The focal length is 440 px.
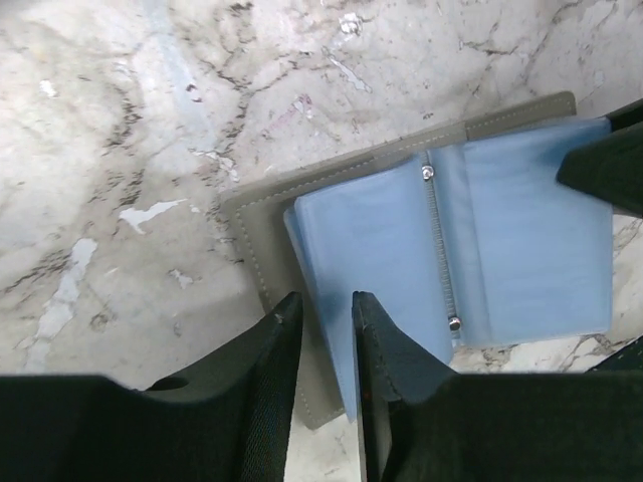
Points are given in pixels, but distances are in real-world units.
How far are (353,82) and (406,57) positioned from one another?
0.025 metres

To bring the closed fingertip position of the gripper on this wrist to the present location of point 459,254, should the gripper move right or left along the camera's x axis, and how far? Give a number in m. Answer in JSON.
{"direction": "right", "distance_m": 0.055}

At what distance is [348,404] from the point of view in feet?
0.571

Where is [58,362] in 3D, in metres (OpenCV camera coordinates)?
(-0.088, 0.041, 0.151)

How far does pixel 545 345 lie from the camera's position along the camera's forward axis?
0.230 metres

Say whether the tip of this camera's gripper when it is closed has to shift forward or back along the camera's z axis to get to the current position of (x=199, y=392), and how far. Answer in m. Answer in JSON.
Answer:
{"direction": "back", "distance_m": 0.083}

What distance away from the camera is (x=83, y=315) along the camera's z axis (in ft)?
0.491

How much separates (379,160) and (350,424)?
0.392 feet

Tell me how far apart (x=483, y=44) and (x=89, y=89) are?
0.147 m

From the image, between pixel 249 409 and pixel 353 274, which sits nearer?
pixel 249 409

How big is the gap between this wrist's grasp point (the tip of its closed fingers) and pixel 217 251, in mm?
44

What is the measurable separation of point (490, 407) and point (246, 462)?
5.1 cm

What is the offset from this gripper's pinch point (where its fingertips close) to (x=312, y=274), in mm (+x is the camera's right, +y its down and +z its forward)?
(-5, -8, 7)

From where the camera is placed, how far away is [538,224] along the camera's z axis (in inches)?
6.52

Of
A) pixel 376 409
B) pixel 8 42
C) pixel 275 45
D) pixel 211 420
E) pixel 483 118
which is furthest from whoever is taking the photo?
pixel 483 118

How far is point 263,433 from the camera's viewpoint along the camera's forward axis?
8.4 centimetres

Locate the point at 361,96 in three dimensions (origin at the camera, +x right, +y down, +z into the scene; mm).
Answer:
(15, -54, 164)

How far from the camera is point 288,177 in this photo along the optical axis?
16.2 cm

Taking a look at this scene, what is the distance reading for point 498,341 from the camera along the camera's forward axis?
0.618 feet

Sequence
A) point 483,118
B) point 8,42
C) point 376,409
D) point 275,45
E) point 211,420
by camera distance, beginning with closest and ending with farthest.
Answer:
1. point 211,420
2. point 376,409
3. point 8,42
4. point 275,45
5. point 483,118

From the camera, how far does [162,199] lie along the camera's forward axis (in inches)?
5.89

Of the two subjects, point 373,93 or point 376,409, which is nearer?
point 376,409

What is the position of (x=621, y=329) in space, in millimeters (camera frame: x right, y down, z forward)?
(183, 54, 251)

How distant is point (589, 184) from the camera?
0.450 feet

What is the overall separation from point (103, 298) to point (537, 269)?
0.163 m

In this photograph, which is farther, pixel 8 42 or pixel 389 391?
pixel 8 42

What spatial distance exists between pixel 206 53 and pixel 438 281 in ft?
0.398
